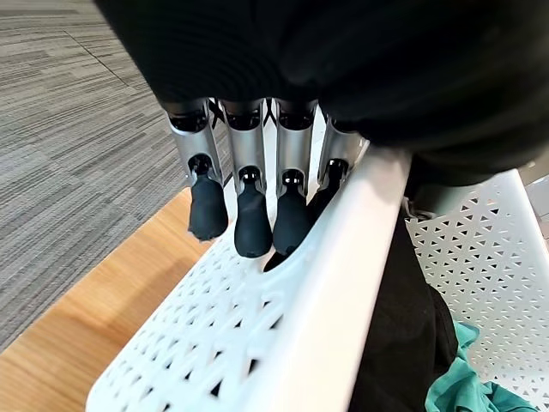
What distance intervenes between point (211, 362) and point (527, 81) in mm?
100

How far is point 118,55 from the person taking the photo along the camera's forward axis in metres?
1.091

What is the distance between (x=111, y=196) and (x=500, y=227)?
874 millimetres

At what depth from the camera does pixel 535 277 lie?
0.805ft

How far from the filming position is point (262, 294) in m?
0.091

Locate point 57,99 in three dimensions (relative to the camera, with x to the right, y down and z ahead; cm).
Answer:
(-69.0, -37.9, 82.7)

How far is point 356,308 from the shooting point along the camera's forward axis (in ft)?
0.171

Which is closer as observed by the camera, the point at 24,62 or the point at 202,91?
the point at 202,91

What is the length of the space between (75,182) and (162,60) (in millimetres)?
856

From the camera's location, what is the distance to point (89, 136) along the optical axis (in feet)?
2.731

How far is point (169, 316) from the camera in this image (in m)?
0.159

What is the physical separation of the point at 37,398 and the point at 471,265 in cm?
37.5

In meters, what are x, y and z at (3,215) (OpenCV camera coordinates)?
(-0.603, -0.015, 0.579)

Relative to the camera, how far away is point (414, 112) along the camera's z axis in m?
0.056

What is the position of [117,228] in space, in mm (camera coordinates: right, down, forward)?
(-449, 19, 741)

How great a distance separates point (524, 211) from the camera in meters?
0.219

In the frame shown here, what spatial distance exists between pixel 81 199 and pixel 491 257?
867mm

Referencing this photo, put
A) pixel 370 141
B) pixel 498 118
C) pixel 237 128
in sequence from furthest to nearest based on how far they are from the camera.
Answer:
pixel 237 128
pixel 370 141
pixel 498 118

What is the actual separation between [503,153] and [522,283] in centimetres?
27.2

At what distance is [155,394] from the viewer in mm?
99

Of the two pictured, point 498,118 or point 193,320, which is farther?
point 193,320

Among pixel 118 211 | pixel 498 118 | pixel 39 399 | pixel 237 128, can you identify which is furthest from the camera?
pixel 118 211

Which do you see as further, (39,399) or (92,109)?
(92,109)
